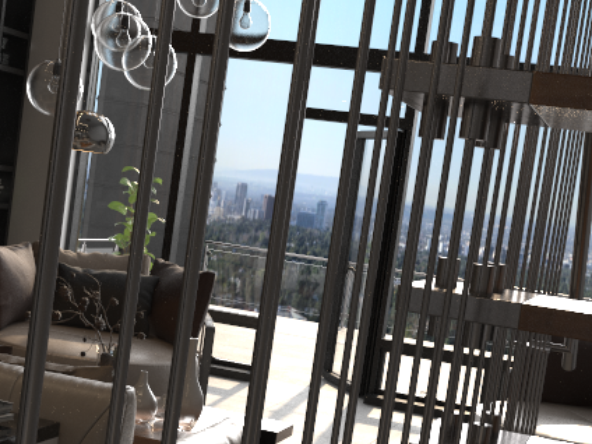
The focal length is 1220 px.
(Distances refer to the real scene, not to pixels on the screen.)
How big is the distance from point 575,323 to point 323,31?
7928 millimetres

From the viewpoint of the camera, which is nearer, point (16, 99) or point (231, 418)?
point (231, 418)

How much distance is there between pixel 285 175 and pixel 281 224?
0.02 m

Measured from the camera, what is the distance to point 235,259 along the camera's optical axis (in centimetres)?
928

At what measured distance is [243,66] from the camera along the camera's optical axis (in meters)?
9.29

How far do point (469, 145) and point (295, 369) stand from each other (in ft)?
29.1

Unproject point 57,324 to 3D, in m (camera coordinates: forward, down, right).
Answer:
(7.50, 0.64, -1.48)

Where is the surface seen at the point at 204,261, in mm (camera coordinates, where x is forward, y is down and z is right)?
(9344, 307, -703)

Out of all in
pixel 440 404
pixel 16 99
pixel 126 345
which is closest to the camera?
pixel 126 345

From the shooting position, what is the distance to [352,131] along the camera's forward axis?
726 millimetres

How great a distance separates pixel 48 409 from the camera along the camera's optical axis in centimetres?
336

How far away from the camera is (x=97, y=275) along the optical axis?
7.57m

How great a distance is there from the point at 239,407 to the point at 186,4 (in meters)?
3.58

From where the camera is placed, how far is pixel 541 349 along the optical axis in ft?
8.07

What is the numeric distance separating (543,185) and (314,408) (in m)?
1.32

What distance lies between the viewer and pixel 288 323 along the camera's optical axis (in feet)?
44.1

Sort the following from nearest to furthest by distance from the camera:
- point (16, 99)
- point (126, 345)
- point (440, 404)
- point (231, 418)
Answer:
point (126, 345) → point (231, 418) → point (440, 404) → point (16, 99)

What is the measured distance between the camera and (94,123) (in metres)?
6.56

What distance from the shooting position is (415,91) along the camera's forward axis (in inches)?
45.1

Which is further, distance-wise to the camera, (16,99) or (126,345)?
(16,99)

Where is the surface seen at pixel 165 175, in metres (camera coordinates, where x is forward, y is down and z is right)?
(9.45, -0.36, -1.01)

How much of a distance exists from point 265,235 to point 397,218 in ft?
3.38

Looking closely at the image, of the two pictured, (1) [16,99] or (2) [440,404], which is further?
(1) [16,99]
